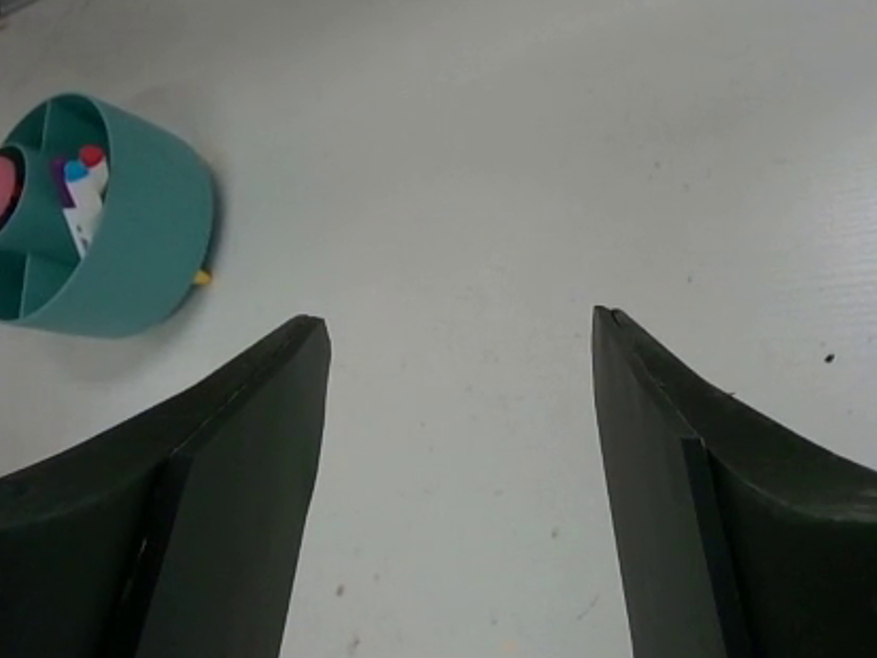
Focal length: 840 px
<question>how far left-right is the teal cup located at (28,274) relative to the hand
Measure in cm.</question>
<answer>26.2 cm to the left, roughly.</answer>
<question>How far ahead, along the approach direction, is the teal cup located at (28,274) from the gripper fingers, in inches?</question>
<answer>8.2 in or so.</answer>
